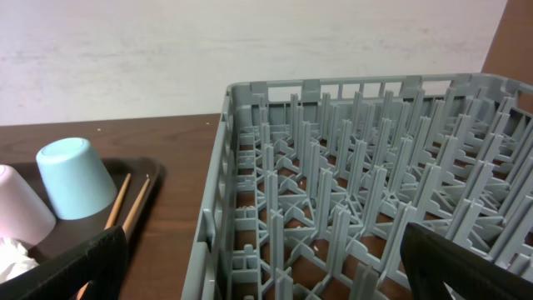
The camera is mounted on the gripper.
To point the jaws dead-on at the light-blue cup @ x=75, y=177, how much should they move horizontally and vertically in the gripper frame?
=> left by 0.221 m / down by 0.088 m
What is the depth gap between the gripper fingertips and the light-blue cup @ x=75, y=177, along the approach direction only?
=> 0.197 m
